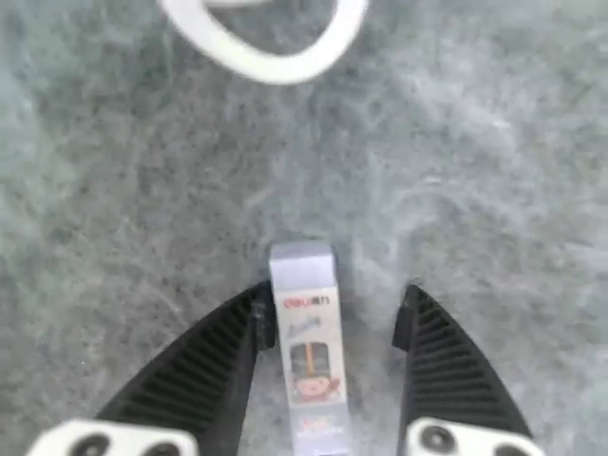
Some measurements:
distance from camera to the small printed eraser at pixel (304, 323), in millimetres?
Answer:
110 millimetres
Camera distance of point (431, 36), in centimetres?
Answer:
10.8 centimetres
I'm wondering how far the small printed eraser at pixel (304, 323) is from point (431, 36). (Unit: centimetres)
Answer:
8.0 centimetres
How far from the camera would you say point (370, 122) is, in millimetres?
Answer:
113 millimetres
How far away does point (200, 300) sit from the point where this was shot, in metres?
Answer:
0.125 metres
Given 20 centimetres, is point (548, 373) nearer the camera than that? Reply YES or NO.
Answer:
YES
